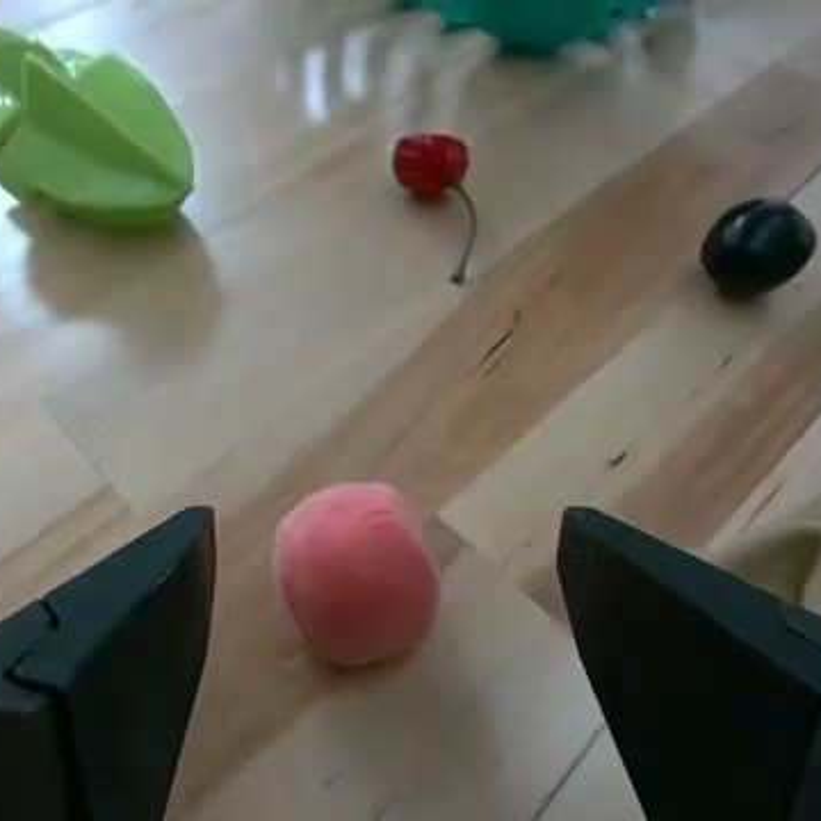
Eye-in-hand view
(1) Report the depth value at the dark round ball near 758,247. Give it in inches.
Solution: About 7.2 in
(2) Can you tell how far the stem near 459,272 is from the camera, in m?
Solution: About 0.206 m
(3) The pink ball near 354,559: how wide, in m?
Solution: About 0.027 m
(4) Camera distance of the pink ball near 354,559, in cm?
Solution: About 12.4 cm
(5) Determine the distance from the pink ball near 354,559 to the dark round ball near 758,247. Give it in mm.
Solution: About 135 mm
